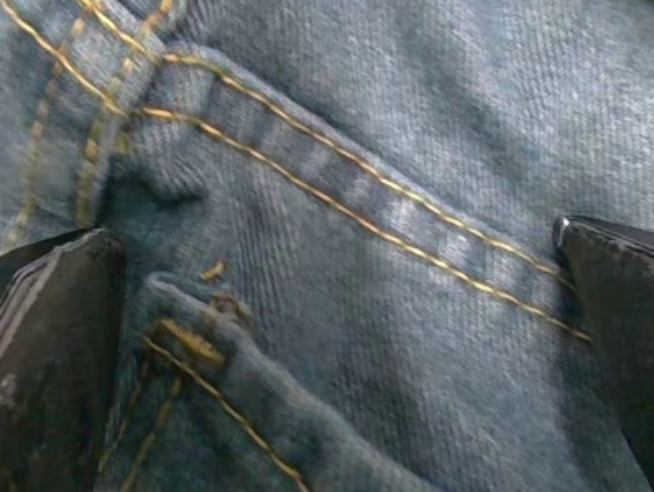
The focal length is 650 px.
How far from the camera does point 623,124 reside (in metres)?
0.099

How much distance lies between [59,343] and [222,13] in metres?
0.049

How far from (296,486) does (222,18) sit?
64 millimetres

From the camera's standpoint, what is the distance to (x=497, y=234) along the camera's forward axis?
0.101 m

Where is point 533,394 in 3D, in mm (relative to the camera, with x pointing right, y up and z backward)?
(31, -22, -101)

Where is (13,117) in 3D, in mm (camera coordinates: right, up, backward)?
(-44, 18, -88)

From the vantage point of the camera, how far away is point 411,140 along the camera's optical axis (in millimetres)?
97

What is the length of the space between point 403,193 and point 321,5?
30 mm

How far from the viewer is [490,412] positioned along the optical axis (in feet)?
0.319

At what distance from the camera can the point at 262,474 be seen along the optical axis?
8.9cm

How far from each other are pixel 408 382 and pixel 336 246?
0.022 m

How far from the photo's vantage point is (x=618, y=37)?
0.324 feet

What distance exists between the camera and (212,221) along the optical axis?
94 mm

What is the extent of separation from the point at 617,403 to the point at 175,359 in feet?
0.200

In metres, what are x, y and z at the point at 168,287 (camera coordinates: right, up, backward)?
(-0.023, -0.006, -0.094)

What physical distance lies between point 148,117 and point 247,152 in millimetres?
15

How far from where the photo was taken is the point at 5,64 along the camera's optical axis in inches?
3.37

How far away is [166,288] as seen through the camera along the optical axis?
0.094 m
